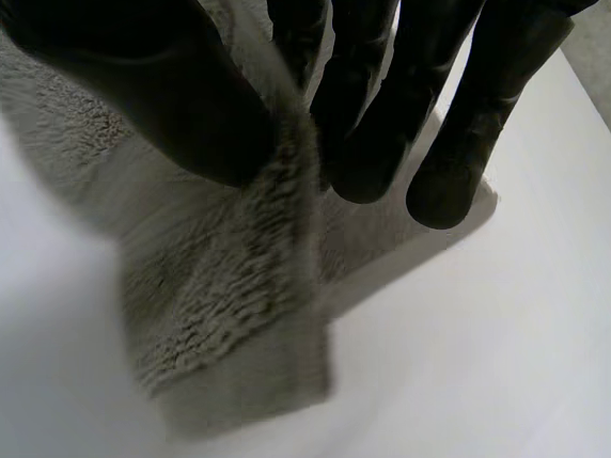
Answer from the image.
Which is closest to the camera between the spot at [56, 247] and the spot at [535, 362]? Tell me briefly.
The nearer one is the spot at [56, 247].
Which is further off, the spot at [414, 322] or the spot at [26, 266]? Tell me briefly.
The spot at [414, 322].
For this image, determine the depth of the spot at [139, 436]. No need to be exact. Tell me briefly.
Looks like 17 centimeters.
